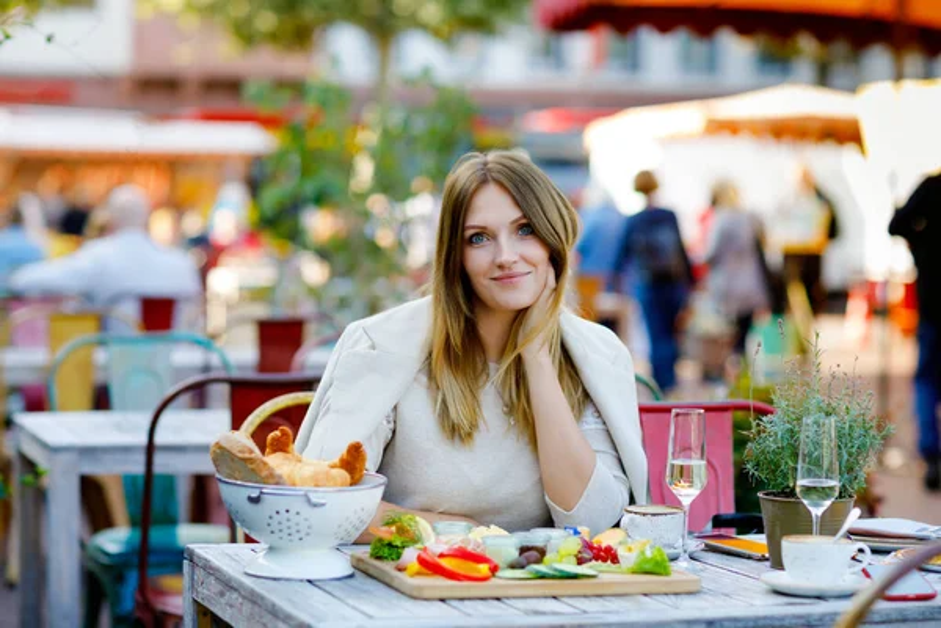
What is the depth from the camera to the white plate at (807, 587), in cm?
262.3
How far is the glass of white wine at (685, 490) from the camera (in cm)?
298.0
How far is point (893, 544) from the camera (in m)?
3.062
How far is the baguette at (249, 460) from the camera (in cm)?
265.0
